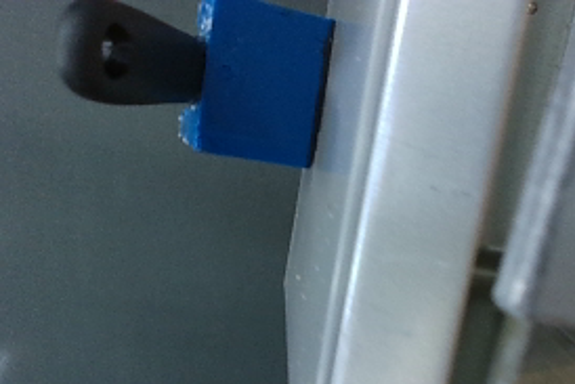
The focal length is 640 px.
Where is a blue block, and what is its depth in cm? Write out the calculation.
Pixel: (257, 110)
Opposite edges: (205, 72), (321, 90)
Size in pixels = √((321 − 205)² + (90 − 72)²) = 117 px
Real size ≈ 3.8 cm
Depth = focal length × real size / size in pixels = 640 × 3.8 / 117 = 20.8 cm
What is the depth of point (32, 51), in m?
0.468
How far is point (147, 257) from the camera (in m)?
0.550
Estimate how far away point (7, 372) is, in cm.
59.7
